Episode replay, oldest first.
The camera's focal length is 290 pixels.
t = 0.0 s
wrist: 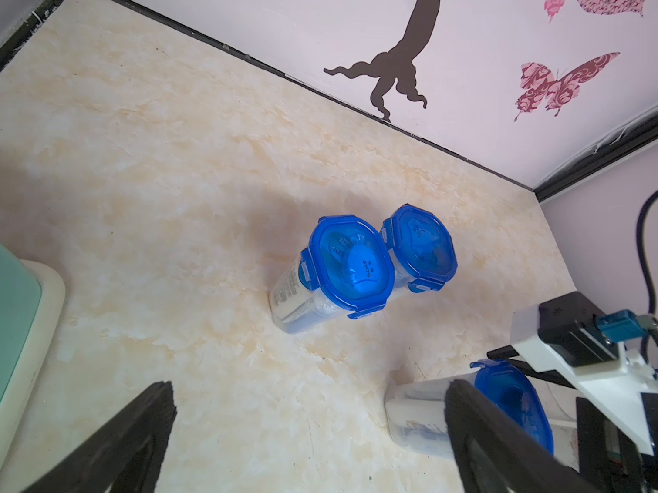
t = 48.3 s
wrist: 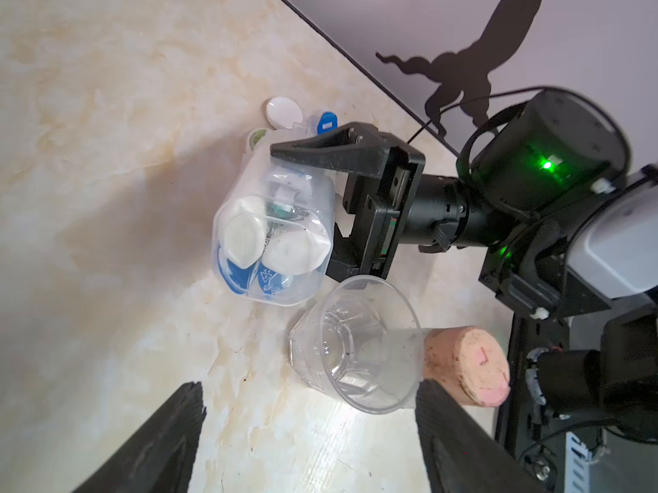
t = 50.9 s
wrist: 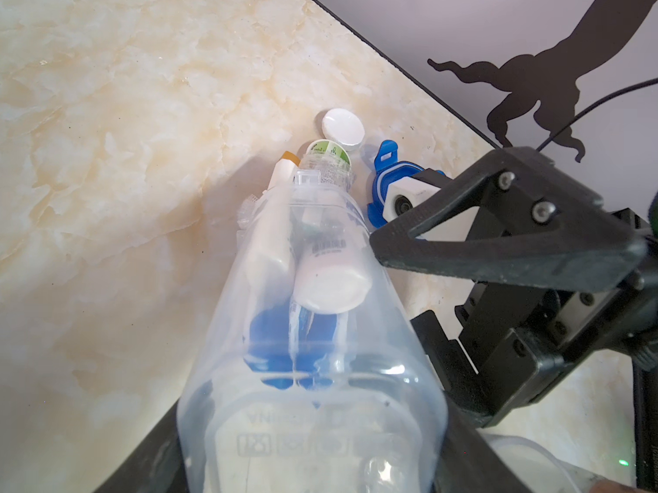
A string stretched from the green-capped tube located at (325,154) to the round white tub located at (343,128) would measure 6 centimeters.
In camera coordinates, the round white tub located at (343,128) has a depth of 31 centimeters.
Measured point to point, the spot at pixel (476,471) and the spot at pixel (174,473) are 7 centimeters apart.
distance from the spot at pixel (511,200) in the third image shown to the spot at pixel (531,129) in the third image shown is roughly 42 centimeters
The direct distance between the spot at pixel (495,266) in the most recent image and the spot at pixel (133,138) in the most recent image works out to 26 centimeters.
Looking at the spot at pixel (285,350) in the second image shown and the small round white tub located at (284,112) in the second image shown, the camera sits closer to the spot at pixel (285,350) in the second image shown.
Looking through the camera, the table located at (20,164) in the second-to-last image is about 22 centimeters away.
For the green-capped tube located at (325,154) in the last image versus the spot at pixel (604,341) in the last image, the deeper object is the green-capped tube located at (325,154) in the last image.
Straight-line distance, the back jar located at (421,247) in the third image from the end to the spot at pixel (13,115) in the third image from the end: 46 centimeters.
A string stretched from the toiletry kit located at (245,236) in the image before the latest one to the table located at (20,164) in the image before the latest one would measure 22 centimeters.
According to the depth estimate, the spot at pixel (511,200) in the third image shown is 13 centimeters from the camera.
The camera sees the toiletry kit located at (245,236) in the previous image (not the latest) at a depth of 15 centimeters.
